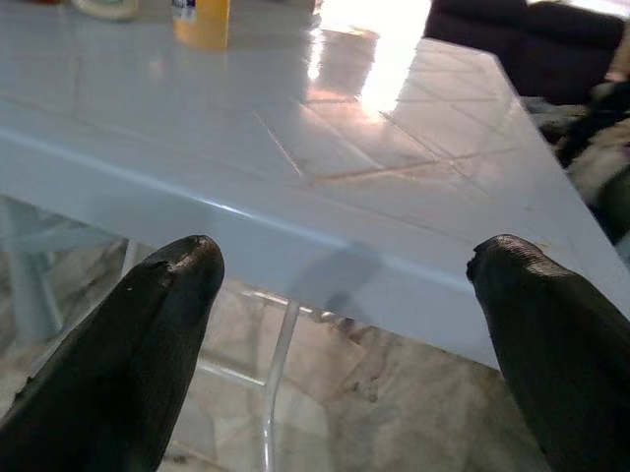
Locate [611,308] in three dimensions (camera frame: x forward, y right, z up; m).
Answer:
(0.068, 0.051, -0.013)

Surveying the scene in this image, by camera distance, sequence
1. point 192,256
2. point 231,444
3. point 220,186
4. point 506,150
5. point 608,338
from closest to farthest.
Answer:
point 608,338 → point 192,256 → point 220,186 → point 506,150 → point 231,444

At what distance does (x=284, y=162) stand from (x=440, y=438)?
0.866 meters

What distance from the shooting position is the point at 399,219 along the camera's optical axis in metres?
0.216

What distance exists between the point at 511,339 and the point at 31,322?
107.7cm

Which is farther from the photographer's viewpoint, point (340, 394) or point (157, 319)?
point (340, 394)

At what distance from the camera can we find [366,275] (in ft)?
0.627

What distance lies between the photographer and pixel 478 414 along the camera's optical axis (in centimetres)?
93.1

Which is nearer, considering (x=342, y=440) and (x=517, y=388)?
(x=517, y=388)

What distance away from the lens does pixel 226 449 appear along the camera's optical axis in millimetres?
806

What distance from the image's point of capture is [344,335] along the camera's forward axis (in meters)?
1.044

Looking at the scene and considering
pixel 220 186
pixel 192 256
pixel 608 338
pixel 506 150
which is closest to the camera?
pixel 608 338

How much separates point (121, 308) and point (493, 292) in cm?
7.8

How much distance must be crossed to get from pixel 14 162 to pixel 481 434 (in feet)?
3.313

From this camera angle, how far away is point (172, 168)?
194mm

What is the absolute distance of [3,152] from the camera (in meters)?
0.200

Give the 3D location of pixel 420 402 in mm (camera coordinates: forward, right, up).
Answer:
(937, 249, -407)

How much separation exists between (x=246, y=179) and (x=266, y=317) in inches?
35.82

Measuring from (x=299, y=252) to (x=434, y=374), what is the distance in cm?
93.7

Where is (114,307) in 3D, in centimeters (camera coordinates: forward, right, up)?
(6.6, -3.3, -1.3)

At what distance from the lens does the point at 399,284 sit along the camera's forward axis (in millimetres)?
187

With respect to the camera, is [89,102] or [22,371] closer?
[89,102]

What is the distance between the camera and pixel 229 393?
896 mm
